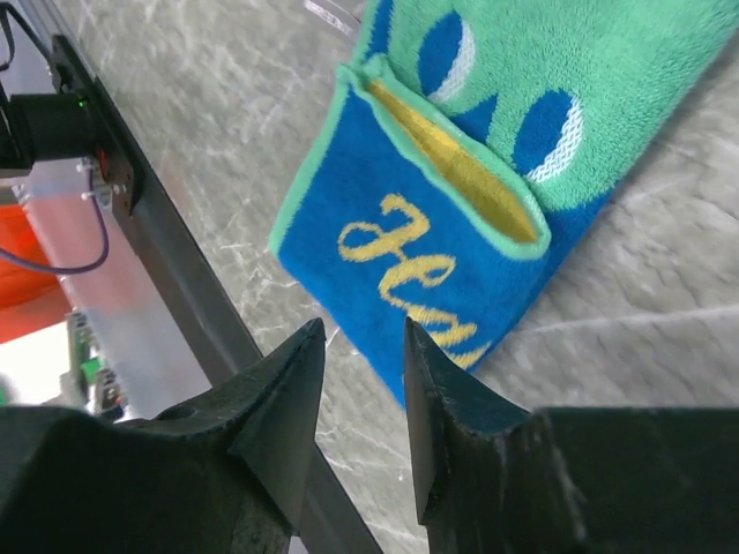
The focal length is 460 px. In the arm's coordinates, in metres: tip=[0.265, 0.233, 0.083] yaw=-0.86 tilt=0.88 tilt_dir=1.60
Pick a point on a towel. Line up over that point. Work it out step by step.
Towel: pixel (489, 121)
Spot straight below the gripper: (459, 284)
Error right in the picture ~ 0.004 m
Error up in the picture ~ 0.064 m
Picture right, in the arm's axes = (cos(yaw), sin(yaw)) = (cos(-0.86), sin(-0.86)) = (0.652, -0.758)
Picture up, in the arm's axes = (-sin(yaw), cos(yaw)) = (0.758, 0.652)
Move = error right * picture right + error up * picture up = 0.004 * (0.652, -0.758) + 0.064 * (0.758, 0.652) = (0.051, 0.039) m
Goal = tip + move = (0.265, 0.233) + (0.051, 0.039) = (0.316, 0.272) m
Length of the move = sqrt(0.051**2 + 0.039**2) = 0.064 m
Lined up before the move (within 0.02 m)? 0.064 >= 0.02, so no
